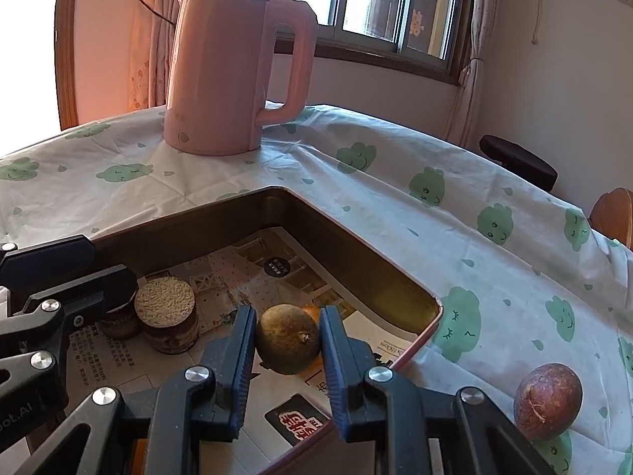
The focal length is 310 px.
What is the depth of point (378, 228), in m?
0.27
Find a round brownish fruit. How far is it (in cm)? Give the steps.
Location: (287, 339)
Endpoints: (288, 303), (288, 375)
Apparent size = 375 − 303 = 72 px
Physical size ≈ 2.7 cm
Distance from the camera = focal length × physical size / apparent size = 310 × 2.7 / 72 = 11.6 cm
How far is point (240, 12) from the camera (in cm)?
27.8
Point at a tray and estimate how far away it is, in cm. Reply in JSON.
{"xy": [382, 286], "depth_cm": 18.1}
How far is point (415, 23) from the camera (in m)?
1.47
